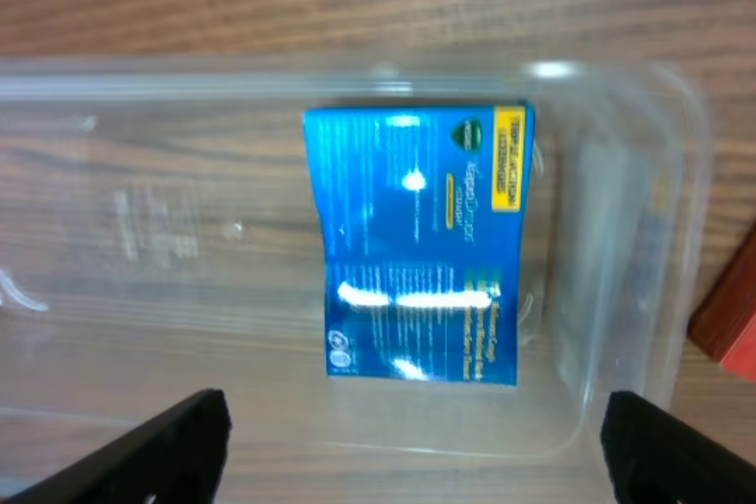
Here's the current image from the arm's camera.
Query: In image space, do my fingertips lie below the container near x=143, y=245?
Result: Yes.
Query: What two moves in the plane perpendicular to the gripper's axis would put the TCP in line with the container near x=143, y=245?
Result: Go 13.4 centimetres to the left and 2.1 centimetres down.
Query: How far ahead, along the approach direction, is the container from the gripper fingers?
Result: The container: 13.5 centimetres.
